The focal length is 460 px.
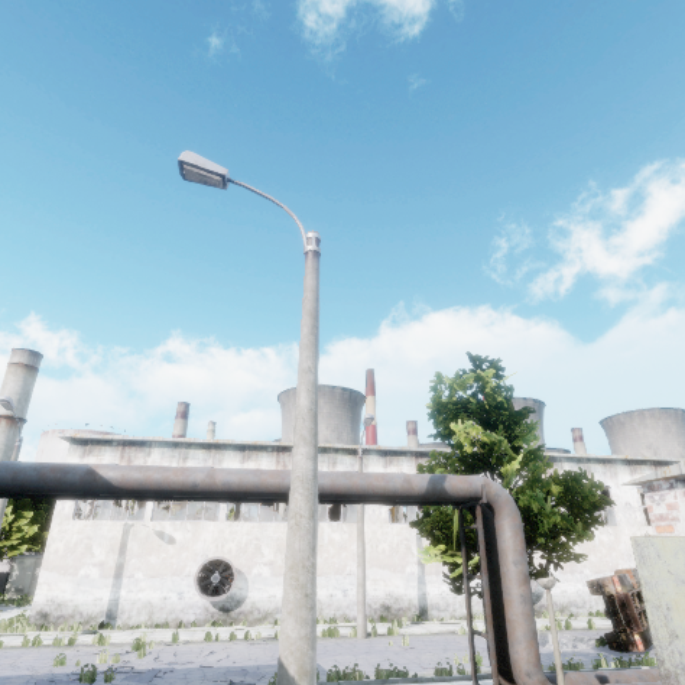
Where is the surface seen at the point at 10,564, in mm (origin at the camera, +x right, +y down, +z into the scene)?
(-30915, 20957, 42841)

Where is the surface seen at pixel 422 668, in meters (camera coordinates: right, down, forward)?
(2.82, 11.51, 15.65)

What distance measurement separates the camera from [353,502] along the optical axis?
10.5 metres

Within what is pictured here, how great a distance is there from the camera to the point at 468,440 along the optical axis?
12.0 m

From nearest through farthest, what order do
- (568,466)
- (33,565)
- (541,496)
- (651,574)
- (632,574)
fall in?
(651,574) → (541,496) → (632,574) → (568,466) → (33,565)

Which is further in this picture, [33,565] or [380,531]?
[33,565]

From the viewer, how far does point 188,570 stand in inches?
990

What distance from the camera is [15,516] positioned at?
132ft

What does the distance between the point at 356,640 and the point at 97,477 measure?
56.4 feet

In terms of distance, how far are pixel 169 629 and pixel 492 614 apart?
68.0 ft

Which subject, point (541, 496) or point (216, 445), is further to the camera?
point (216, 445)

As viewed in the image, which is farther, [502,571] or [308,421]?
[502,571]

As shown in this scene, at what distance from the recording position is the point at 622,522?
30448mm

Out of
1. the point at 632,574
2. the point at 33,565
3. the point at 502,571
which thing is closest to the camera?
the point at 502,571

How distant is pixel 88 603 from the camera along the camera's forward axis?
23.8 m

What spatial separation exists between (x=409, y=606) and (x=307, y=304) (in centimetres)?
2498

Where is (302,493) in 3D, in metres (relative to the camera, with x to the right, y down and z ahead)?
(-0.54, 2.11, 6.27)

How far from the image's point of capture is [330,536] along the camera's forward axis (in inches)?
1065

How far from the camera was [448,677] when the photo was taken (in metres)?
14.1

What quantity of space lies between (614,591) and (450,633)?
8155 millimetres

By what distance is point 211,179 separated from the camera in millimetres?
8391

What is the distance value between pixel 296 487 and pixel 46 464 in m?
5.62

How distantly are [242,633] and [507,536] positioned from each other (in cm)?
1875
